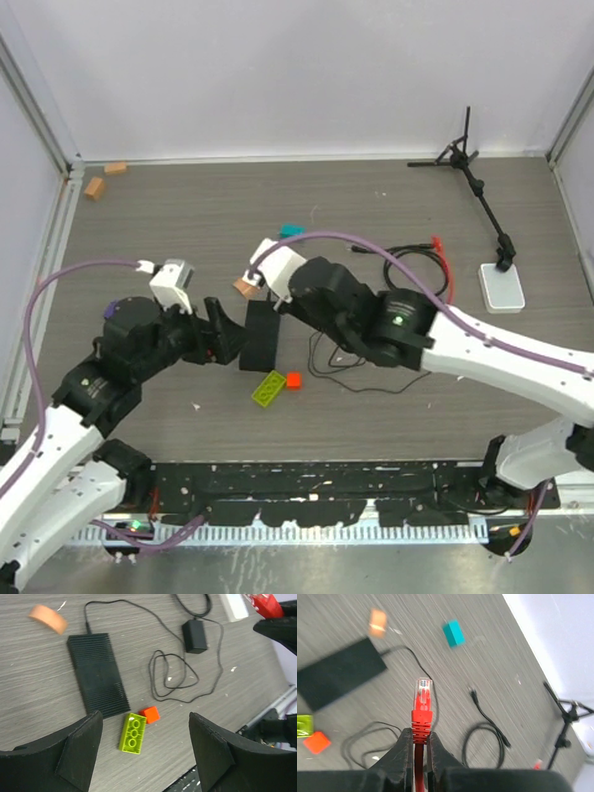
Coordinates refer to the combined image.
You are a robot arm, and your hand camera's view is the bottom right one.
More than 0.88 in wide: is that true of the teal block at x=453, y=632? Yes.
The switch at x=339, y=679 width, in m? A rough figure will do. About 0.06 m.
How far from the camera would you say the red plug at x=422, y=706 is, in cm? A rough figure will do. About 13 cm.
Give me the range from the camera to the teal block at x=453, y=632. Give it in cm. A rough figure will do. About 42 cm.
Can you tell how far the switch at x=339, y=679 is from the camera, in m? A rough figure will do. About 0.31 m.
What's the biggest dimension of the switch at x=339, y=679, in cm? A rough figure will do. About 14 cm.
